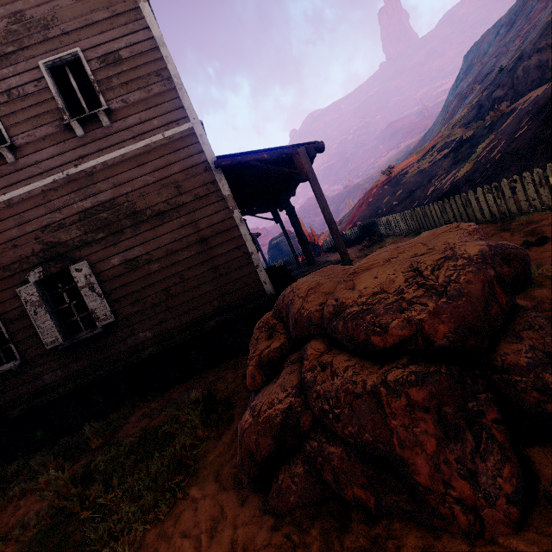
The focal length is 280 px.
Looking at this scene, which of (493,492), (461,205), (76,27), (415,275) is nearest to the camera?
(493,492)

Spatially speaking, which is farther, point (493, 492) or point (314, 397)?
point (314, 397)

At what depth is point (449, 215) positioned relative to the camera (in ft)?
28.9

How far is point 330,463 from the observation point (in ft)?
6.23

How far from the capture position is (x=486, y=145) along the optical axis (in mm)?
13062

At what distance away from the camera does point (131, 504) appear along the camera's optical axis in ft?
8.81

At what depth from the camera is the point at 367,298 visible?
203 cm

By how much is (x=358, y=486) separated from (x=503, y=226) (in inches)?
291

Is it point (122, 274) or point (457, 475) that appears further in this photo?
point (122, 274)

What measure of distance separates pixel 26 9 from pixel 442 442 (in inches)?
371

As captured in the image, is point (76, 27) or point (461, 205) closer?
point (76, 27)

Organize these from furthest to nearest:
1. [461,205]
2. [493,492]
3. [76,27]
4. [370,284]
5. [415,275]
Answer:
[461,205] > [76,27] > [370,284] > [415,275] > [493,492]

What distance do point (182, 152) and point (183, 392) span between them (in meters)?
4.91

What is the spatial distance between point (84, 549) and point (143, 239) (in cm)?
481

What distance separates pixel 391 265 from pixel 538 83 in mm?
21325

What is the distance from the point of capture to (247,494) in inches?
90.3

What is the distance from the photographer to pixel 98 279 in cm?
580

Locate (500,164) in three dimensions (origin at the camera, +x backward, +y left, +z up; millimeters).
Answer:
(-9859, -8026, 3990)

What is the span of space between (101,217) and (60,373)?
3390mm

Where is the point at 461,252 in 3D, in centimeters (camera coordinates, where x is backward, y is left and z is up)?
(-194, -131, 17)

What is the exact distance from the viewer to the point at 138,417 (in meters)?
5.11

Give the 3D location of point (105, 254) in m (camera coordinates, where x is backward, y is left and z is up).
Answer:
(-5.80, 3.58, 0.44)

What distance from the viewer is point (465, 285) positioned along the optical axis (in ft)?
5.79
